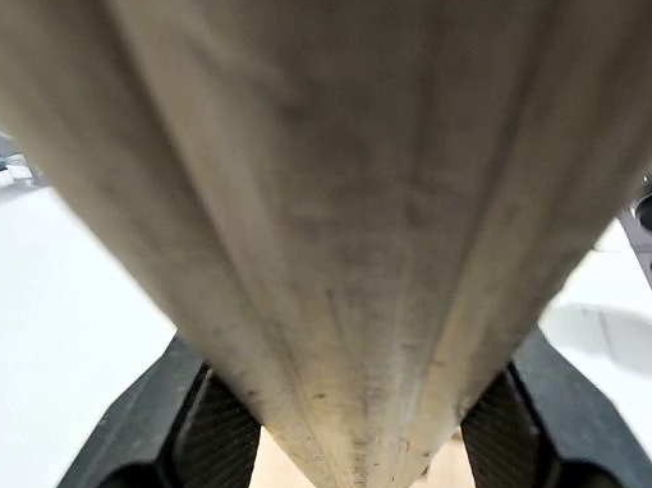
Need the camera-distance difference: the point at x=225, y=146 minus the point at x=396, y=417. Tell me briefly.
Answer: I'd say -2.8 cm.
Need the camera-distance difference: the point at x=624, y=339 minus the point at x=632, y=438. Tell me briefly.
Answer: I'd say 29.8 cm.
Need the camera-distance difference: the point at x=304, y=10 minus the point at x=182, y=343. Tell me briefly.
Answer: I'd say -3.6 cm.
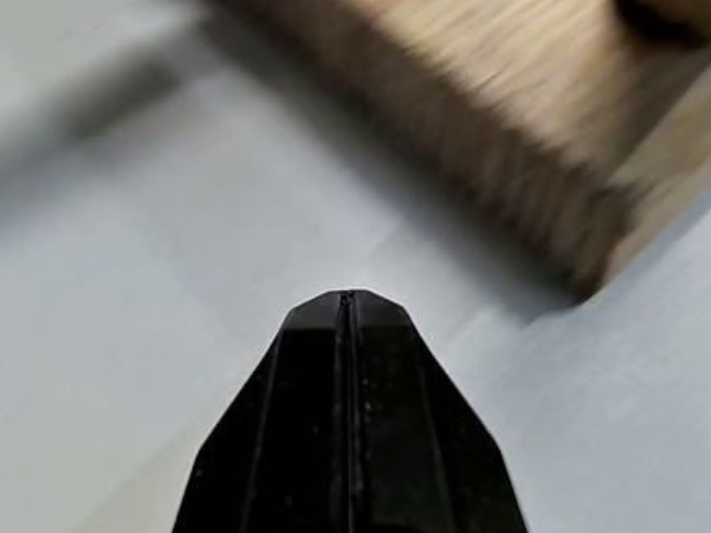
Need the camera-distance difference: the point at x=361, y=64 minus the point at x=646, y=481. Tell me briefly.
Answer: I'd say 3.5 cm.
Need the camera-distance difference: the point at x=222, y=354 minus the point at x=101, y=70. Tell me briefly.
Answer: I'd say -3.2 cm.
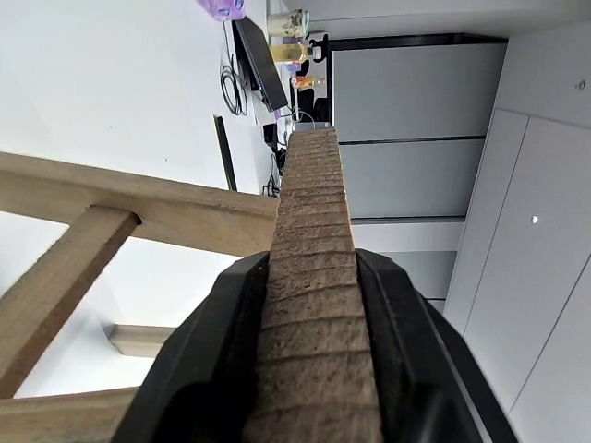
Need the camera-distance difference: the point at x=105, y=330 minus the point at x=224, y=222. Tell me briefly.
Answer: I'd say 13.9 cm.
